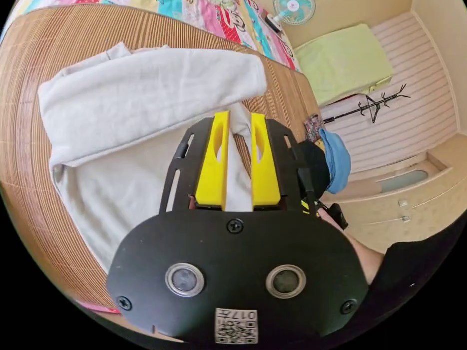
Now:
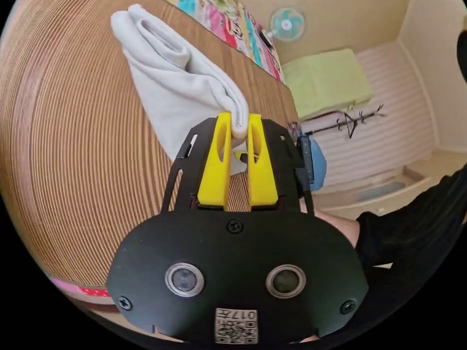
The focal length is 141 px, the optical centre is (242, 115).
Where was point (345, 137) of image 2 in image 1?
[368, 121]
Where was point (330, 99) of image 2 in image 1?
[350, 81]
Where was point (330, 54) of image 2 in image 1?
[345, 32]
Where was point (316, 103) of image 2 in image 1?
[335, 86]
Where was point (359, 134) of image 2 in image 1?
[382, 117]
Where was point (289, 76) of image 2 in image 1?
[304, 61]
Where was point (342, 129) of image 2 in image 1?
[365, 113]
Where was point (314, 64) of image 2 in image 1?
[329, 45]
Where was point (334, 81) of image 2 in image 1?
[352, 61]
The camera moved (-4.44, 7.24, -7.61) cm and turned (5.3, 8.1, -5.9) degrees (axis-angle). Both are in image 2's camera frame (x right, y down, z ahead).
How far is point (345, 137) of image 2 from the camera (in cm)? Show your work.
In image 1: (368, 121)
Lens distortion: too large to triangulate
Estimated depth: about 189.6 cm
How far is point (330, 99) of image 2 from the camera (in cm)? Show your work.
In image 1: (350, 81)
Lens distortion: too large to triangulate
Estimated depth: about 176.7 cm
